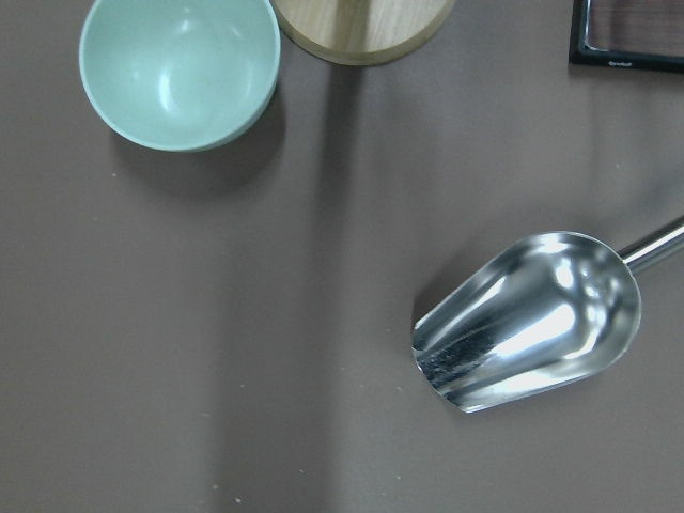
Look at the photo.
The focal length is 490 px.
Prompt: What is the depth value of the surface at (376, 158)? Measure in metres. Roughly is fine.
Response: The surface at (376, 158) sits about 0.37 metres away.

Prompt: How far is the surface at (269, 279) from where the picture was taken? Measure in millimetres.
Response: Close to 367 millimetres.

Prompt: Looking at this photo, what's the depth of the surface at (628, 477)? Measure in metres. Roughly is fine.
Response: Estimated at 0.34 metres.

